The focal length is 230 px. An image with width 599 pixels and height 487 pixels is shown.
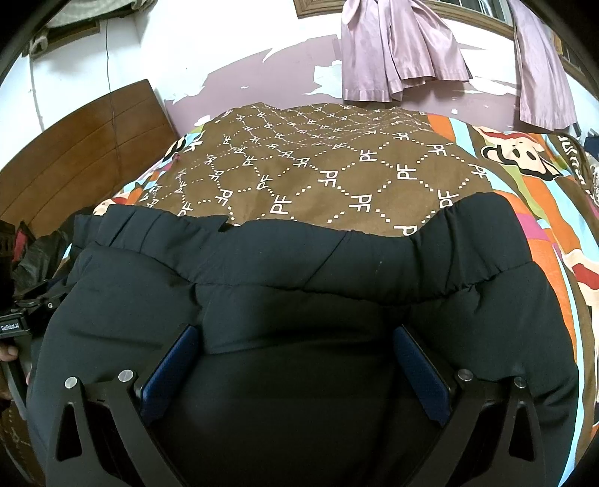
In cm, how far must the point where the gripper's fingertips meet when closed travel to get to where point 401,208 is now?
18.6

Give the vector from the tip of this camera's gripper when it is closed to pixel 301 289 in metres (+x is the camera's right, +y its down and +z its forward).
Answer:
(0.003, -0.019, 0.011)

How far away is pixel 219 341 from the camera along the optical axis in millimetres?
119

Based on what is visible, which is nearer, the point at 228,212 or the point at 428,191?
the point at 428,191

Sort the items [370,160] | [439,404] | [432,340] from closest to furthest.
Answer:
[439,404], [432,340], [370,160]

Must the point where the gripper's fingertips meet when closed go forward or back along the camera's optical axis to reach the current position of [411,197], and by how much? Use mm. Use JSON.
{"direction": "forward", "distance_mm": 108}

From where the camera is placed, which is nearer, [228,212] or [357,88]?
[228,212]

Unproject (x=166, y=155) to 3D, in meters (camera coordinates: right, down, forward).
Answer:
(-0.584, -0.479, 0.843)

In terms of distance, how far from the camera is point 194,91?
906 millimetres

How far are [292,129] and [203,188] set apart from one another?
41.2 cm

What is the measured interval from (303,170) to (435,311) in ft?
0.935

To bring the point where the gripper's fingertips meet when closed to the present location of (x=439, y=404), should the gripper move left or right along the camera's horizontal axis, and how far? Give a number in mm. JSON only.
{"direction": "right", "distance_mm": 53}

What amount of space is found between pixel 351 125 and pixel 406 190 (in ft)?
1.433

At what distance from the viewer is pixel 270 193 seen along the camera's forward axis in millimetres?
330

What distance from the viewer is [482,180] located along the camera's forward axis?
0.204m

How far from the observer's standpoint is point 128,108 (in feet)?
2.457

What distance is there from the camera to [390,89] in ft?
1.911

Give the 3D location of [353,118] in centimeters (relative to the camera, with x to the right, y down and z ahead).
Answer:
(18.2, -44.0, 59.4)

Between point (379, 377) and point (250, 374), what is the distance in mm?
65

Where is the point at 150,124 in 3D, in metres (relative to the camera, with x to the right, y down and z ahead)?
(-0.797, -0.752, 0.914)

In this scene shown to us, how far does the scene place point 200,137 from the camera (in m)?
0.687

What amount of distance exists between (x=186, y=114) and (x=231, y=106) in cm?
33.1

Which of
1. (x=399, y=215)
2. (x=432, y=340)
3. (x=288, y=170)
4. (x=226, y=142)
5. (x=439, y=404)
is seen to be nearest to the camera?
(x=439, y=404)

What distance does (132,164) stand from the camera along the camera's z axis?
87.3cm

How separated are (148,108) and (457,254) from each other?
1.452 metres

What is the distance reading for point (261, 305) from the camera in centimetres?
12.9

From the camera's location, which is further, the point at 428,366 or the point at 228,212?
the point at 228,212
